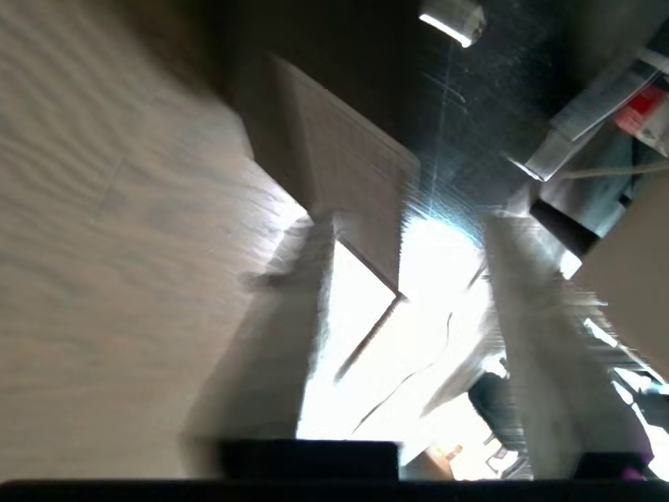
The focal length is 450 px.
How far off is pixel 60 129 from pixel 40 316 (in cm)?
10.4

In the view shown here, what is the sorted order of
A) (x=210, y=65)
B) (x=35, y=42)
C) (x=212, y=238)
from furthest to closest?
1. (x=212, y=238)
2. (x=210, y=65)
3. (x=35, y=42)

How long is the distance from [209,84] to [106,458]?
0.982 feet

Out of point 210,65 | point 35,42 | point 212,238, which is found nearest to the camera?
point 35,42

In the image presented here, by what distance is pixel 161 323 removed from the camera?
31.0 cm

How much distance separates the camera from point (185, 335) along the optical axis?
13.27 inches

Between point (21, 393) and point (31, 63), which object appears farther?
point (21, 393)

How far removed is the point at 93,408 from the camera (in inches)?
12.40

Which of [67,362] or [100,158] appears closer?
[100,158]

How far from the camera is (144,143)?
22.5cm

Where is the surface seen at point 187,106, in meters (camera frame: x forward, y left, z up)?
(0.229, 0.073, 0.071)

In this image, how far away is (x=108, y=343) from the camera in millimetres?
287

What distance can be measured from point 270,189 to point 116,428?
21.3 cm

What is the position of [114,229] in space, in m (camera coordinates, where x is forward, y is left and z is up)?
(0.242, 0.114, 0.011)

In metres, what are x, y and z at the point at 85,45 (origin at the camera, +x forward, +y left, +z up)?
(0.183, 0.097, 0.080)

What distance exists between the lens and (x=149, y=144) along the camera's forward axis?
227mm

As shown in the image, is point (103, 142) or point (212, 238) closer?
point (103, 142)

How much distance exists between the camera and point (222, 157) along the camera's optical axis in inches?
10.35

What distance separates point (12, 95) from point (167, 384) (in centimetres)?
24.2

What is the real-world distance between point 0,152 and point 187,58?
0.279 feet

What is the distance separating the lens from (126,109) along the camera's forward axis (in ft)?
0.687

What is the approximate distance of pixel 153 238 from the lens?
263mm

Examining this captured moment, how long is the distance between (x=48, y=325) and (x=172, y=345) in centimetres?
9.5
